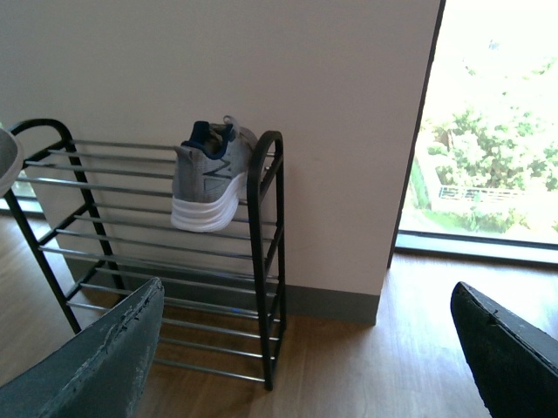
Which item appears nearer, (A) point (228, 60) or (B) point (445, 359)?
(A) point (228, 60)

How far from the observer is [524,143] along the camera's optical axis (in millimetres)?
1036

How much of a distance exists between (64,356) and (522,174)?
4.340 feet

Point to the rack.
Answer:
(266,262)

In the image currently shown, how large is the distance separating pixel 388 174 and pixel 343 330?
0.473 metres

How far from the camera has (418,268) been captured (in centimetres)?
113.6

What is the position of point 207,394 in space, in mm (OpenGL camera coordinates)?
(-163, -415, -786)

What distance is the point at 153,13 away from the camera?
0.554 meters

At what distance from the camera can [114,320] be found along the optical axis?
3.05 inches

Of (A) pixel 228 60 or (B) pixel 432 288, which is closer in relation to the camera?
(A) pixel 228 60

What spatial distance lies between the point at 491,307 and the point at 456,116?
3.597 feet

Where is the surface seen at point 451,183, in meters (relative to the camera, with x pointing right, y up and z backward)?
(0.576, 0.100, -1.160)

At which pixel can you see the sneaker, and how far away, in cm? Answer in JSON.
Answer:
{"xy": [207, 178], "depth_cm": 47.8}

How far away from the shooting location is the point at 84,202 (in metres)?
0.868

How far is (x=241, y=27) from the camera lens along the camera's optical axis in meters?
0.547

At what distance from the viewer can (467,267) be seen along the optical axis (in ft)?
3.748

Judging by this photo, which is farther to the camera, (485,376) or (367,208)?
(367,208)

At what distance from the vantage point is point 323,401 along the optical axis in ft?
2.508

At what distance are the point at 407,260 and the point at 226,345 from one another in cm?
65.8
